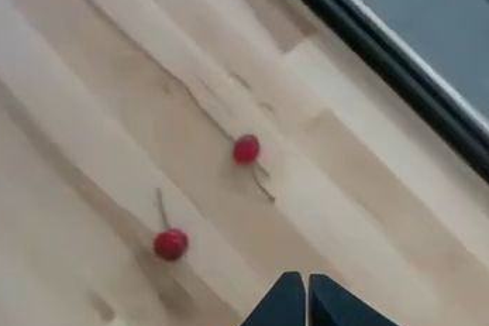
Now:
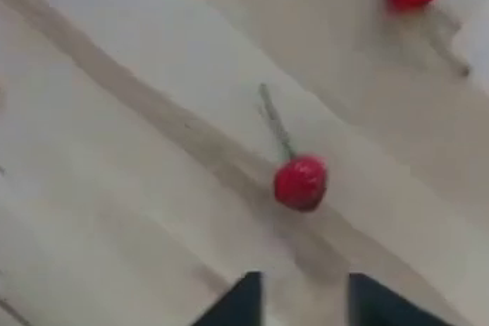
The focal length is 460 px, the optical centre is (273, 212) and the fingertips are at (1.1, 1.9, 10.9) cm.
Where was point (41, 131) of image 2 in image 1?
[5, 192]
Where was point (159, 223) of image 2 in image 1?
[71, 261]
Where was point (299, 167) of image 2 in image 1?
[171, 234]
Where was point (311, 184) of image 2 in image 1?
[177, 244]
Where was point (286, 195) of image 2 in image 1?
[161, 249]
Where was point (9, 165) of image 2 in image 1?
out of view
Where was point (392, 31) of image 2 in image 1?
[235, 173]
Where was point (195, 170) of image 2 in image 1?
[105, 231]
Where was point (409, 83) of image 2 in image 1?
[241, 200]
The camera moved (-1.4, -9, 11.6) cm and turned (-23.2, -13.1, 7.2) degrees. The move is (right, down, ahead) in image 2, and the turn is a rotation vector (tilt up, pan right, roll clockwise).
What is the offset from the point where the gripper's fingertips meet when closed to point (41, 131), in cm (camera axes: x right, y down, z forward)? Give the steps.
Same point in image 1: (5, 192)
Lens distortion: small
Without the rotation = (5, 192) rotated by (23.2, 13.1, -7.2) degrees = (104, 32)
Disparity in y = 32 - 131 = -99 px
Pixels from centre = 32 - 212 = -180 px
Depth = (focal length * move down - pixels from centre * move ahead) / disparity = (460 * (-9) - (-180) * 11.6) / (-99) = (-4140 - (-2088)) / (-99) = -2052 / (-99) = 20.7 cm
Right of the camera = (x - centre x) * depth / focal length = (41 - 273) * 20.7 / 460 = -10.4 cm
Down from the camera = (y - centre y) * depth / focal length = (131 - 212) * 20.7 / 460 = -3.6 cm
From the fingertips = (right, down, depth) - fingertips = (-10.4, -3.6, 20.7) - (1.1, 1.9, 10.9) = (-11.5, -5.5, 9.8) cm
Between the fingers? no
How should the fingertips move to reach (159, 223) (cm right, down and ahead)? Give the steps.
Same point in image 1: (71, 261)
Lens distortion: small
Without the rotation = (71, 261) rotated by (23.2, 13.1, -7.2) degrees = (179, 91)
Disparity in y = 91 - 223 = -132 px
Pixels from centre = 91 - 212 = -121 px
Depth = (focal length * move down - pixels from centre * move ahead) / disparity = (460 * (-9) - (-121) * 11.6) / (-132) = (-4140 - (-1403.6)) / (-132) = -2736.4 / (-132) = 20.7 cm
Right of the camera = (x - centre x) * depth / focal length = (159 - 273) * 20.7 / 460 = -5.1 cm
Down from the camera = (y - centre y) * depth / focal length = (223 - 212) * 20.7 / 460 = 0.5 cm
From the fingertips = (right, down, depth) - fingertips = (-5.1, 0.5, 20.7) - (1.1, 1.9, 10.9) = (-6.2, -1.4, 9.8) cm
Between the fingers? no
